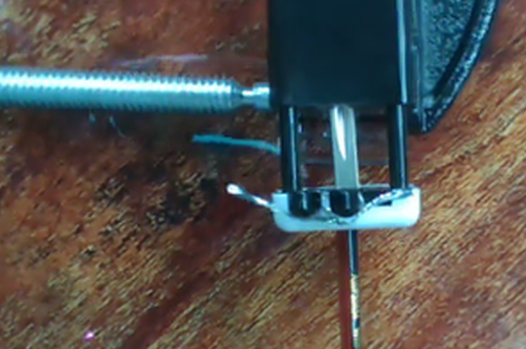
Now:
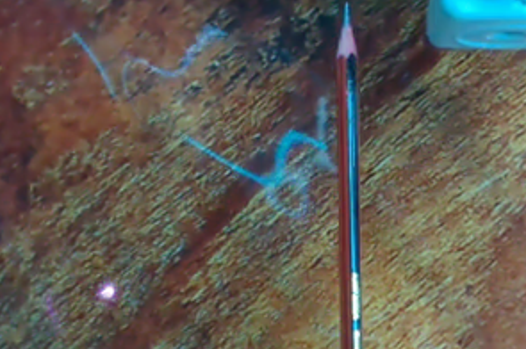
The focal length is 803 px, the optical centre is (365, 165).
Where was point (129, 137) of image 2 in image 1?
[32, 300]
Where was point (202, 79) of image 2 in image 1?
[96, 243]
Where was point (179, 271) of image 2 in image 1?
out of view
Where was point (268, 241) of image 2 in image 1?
out of view
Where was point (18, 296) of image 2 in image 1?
out of view
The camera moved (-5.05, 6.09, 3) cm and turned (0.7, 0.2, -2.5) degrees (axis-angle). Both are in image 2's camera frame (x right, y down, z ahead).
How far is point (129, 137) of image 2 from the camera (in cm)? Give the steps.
In image 1: (32, 300)
Lens distortion: small
Corrected for the turn = (32, 300) rotated by (-0.7, -0.2, 2.5) degrees = (22, 296)
Shift in y = 296 - 137 = 159 px
Pixels from centre = 296 - 165 = 131 px
Depth = (focal length × move down - pixels from centre × move ahead) / shift = (803 × 6.09 - 131 × 3) / 159 = (4890.27 - 393) / 159 = 4497.27 / 159 = 28.3 cm
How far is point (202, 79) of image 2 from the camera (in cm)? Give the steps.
In image 1: (96, 243)
Lens distortion: small
Corrected for the turn = (96, 243) rotated by (-0.7, -0.2, 2.5) degrees = (89, 241)
Shift in y = 241 - 79 = 162 px
Pixels from centre = 241 - 165 = 76 px
Depth = (focal length × move down - pixels from centre × move ahead) / shift = (803 × 6.09 - 76 × 3) / 162 = (4890.27 - 228) / 162 = 4662.27 / 162 = 28.8 cm
